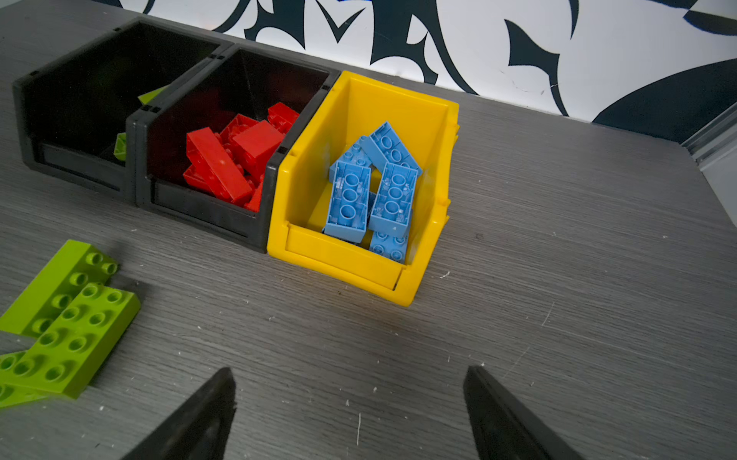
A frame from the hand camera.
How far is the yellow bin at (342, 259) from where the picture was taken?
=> 19.8 centimeters.
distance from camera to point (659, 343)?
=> 22.5 centimeters.
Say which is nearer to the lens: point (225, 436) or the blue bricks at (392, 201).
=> Point (225, 436).
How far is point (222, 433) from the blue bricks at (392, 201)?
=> 18.4 centimeters.
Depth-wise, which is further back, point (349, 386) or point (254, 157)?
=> Point (254, 157).
